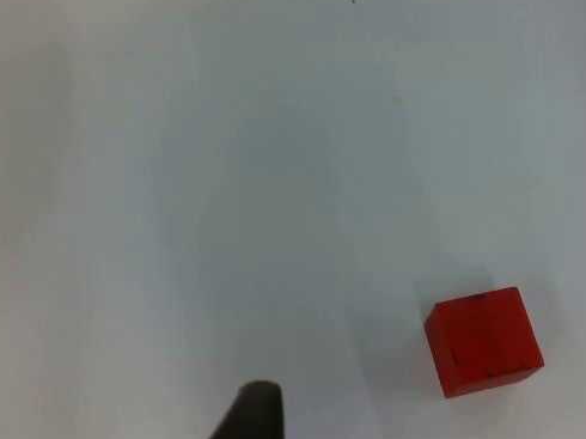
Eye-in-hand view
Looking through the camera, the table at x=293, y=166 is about 20in away.
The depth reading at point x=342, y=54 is 22in.
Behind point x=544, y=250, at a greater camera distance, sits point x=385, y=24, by 3in.
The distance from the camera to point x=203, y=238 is 19in.
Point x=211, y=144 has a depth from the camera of 21in.
